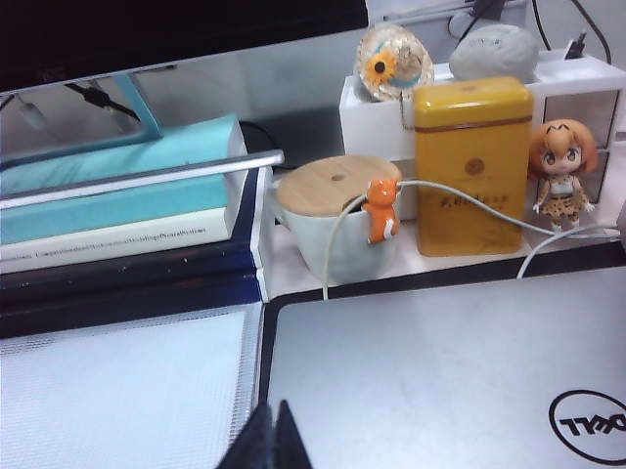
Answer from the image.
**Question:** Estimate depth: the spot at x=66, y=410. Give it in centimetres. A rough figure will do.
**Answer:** The spot at x=66, y=410 is at a depth of 30 cm.

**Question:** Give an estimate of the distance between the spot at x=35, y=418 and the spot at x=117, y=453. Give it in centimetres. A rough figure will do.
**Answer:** The spot at x=35, y=418 and the spot at x=117, y=453 sit about 8 cm from each other.

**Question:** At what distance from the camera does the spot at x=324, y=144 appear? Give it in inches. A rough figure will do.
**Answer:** Measured from the camera, the spot at x=324, y=144 is 24 in away.

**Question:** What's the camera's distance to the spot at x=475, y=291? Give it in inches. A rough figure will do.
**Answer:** From the viewpoint of this photo, the spot at x=475, y=291 is 12 in away.

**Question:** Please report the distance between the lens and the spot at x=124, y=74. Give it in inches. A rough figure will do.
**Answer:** The spot at x=124, y=74 is at a depth of 16 in.

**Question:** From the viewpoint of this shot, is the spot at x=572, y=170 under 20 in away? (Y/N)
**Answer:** Y.

